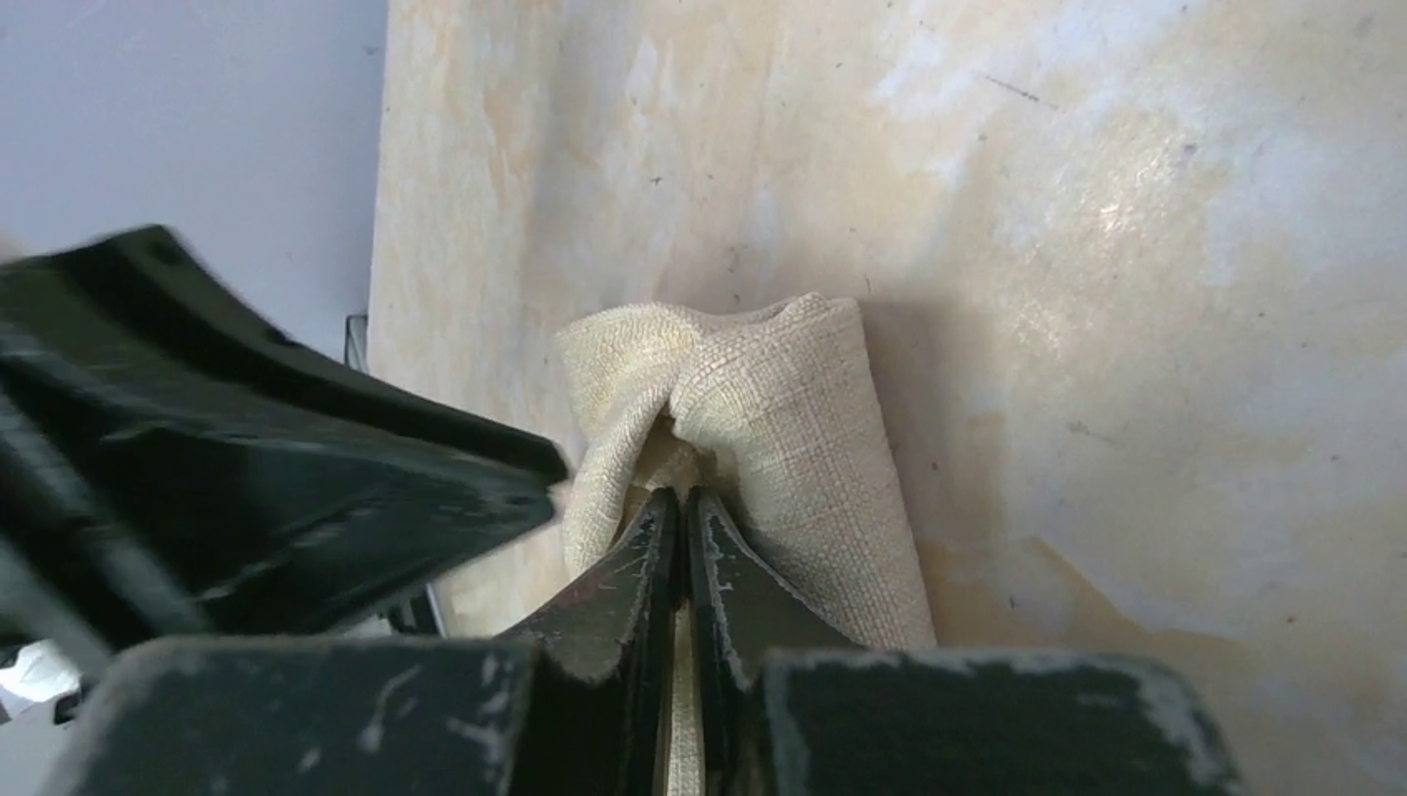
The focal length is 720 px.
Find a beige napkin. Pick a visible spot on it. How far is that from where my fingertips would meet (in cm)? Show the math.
Where the fingertips would meet: pixel (684, 502), depth: about 14.9 cm
Beige napkin: pixel (725, 402), depth: about 11.1 cm
Forward = object depth - fingertip depth = 11.1 - 14.9 = -3.8 cm
Right of the fingertips: about 0.7 cm
Down from the fingertips: about -2.1 cm
Total distance = sqrt(forward^2 + right^2 + down^2) = sqrt((-3.8)^2 + 0.7^2 + (-2.1)^2) = 4.4 cm
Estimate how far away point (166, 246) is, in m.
0.180
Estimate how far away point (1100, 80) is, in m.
0.090
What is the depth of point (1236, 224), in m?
0.079
